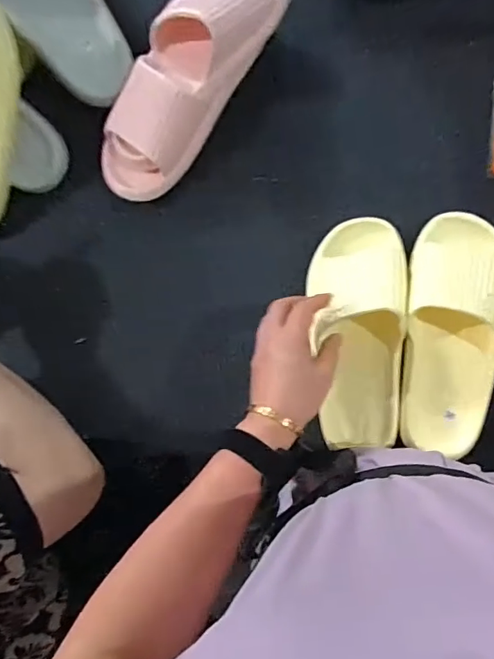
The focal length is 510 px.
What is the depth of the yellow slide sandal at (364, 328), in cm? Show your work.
Edge pixels: (355, 218), (355, 448)
Real size ≈ 23.8 cm
Size in the image = 448 − 218 = 230 px
Distance from the camera = focal length × real size / size in the image = 510 × 23.8 / 230 = 52.8 cm
